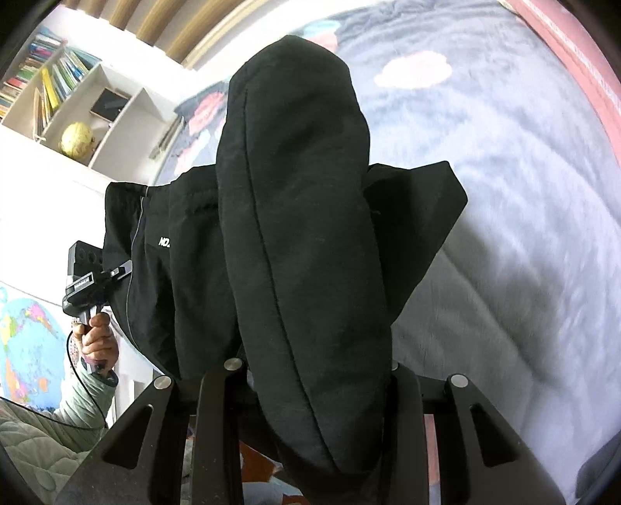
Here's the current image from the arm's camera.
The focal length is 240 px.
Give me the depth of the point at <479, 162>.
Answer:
8.7in
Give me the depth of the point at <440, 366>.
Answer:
7.9in
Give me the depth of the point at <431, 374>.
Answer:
8.0in
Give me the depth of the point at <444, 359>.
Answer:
7.9in
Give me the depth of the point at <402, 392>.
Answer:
2.5in
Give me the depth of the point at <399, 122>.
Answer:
12.1in
